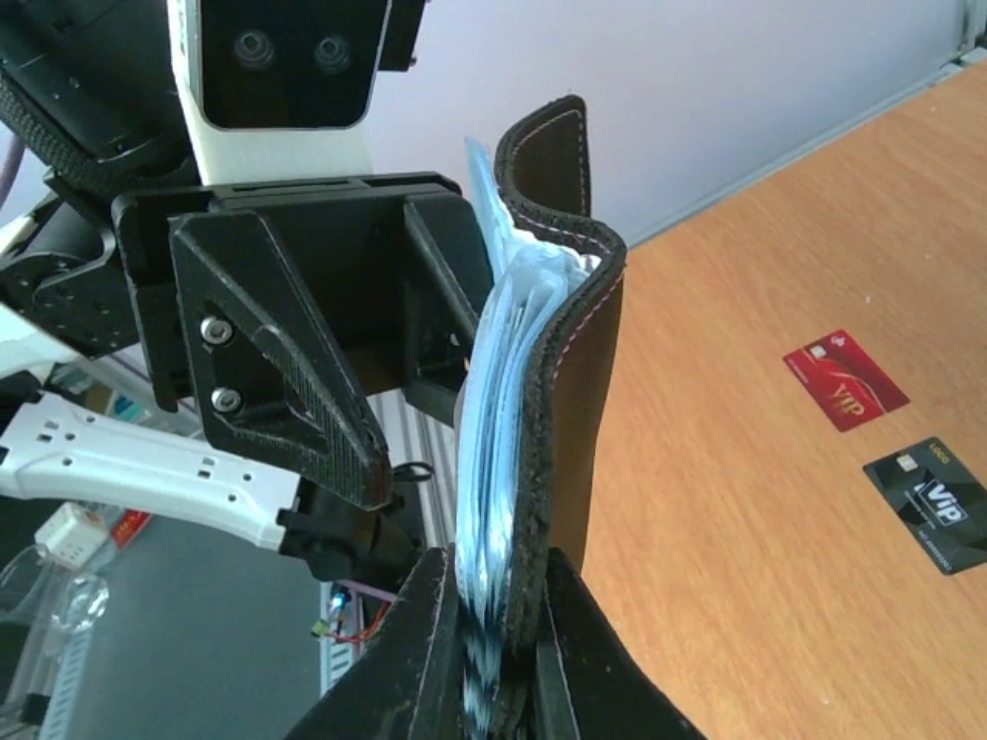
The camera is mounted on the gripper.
Question: To tow the dark red card at (852, 389) closer to the centre of the photo, which side of it should the rope be tied to, right or left?
Answer: left

Question: Compared with the spot now at the image centre, does the black card at (933, 494) slip out of the picture earlier or later when the camera turns right?
Answer: later

